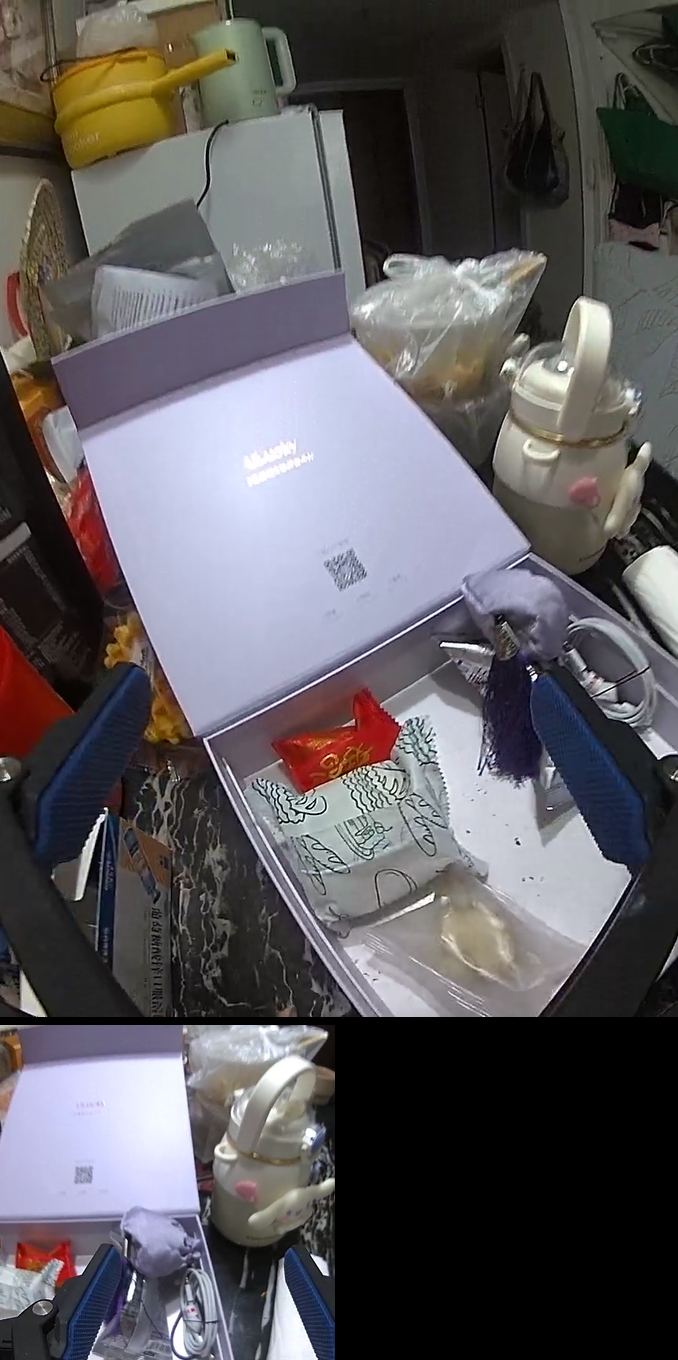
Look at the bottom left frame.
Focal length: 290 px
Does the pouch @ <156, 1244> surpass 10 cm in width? No
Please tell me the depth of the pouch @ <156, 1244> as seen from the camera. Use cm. 21.9 cm
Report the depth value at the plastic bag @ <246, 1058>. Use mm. 323 mm
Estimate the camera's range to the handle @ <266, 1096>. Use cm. 20.8 cm
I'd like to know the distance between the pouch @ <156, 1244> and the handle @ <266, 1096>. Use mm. 138 mm
